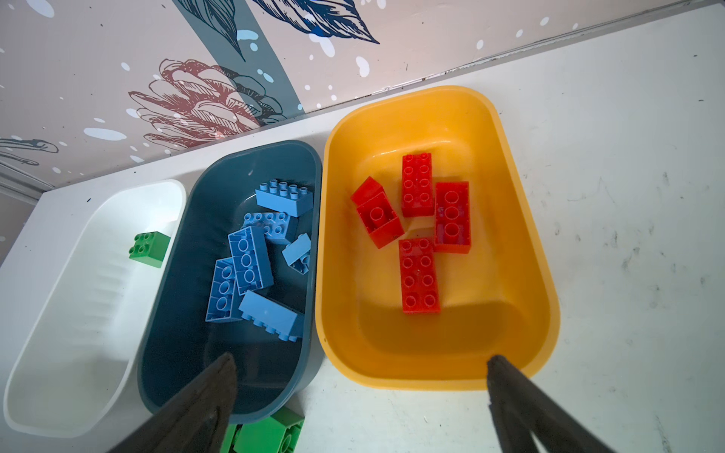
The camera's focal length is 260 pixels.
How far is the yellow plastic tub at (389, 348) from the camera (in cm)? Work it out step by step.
Actual size: about 24.7 cm
Edge pixels: (376, 103), (459, 390)
Apparent size = sqrt((459 - 376)^2 + (390 - 103)^2) = 299 px
Distance from the camera = focal length * actual size / apparent size = 260 * 24.7 / 299 = 21.5 cm
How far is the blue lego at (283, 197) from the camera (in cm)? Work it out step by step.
Actual size: about 3.3 cm
Edge pixels: (280, 211), (287, 183)
Apparent size = sqrt((287 - 280)^2 + (211 - 183)^2) = 29 px
Distance from the camera = focal length * actual size / apparent size = 260 * 3.3 / 29 = 29.6 cm
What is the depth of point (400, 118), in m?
0.28
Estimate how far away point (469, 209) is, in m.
0.24
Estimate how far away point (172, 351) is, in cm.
24.3
